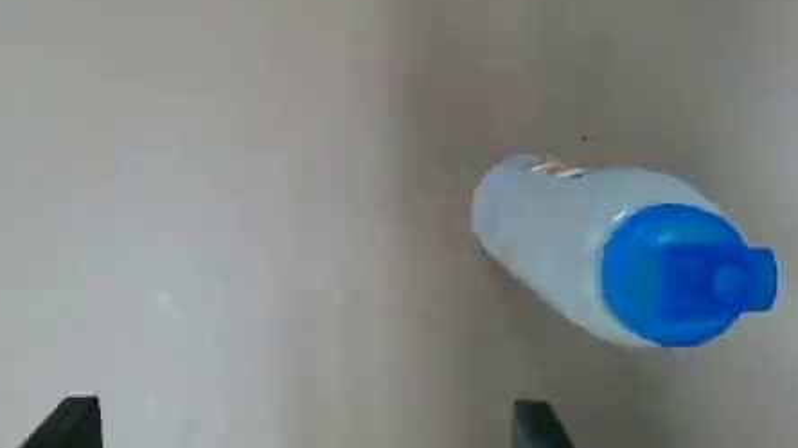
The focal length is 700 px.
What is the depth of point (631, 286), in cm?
30.4
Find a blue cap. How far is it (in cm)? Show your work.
Position in the image: (682, 274)
Edges: (646, 338), (725, 220)
Span in pixels = √((725 − 646)² + (338 − 220)²) = 142 px
Real span ≈ 6.1 cm
Distance = focal length × real span ÷ span in pixels = 700 × 6.1 ÷ 142 = 30.1 cm
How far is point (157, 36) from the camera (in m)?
0.527
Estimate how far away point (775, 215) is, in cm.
54.9
